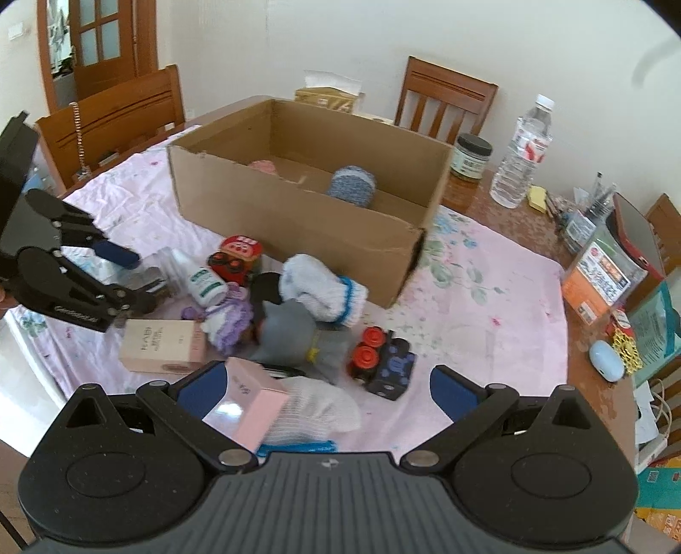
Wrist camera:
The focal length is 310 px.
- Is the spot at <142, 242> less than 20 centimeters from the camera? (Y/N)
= N
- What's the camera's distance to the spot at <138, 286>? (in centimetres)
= 24.3
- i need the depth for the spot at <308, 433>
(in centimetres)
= 20.1
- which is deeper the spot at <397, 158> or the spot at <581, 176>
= spot at <581, 176>
